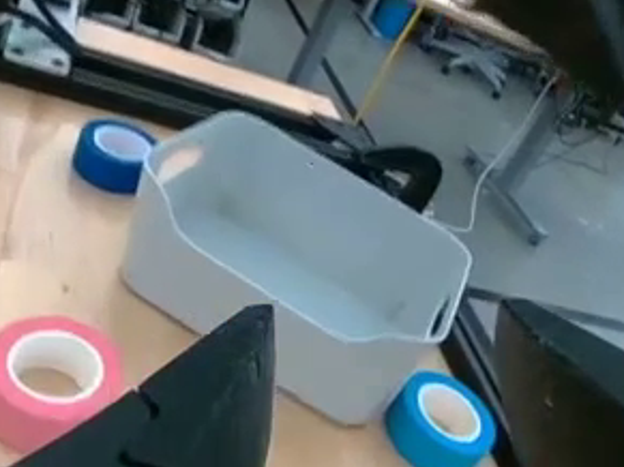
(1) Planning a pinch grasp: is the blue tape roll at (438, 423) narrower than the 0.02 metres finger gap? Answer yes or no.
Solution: no
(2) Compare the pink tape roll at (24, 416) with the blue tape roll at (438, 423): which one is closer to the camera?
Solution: the pink tape roll
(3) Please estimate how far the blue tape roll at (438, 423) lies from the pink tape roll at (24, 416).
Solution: 0.226 metres
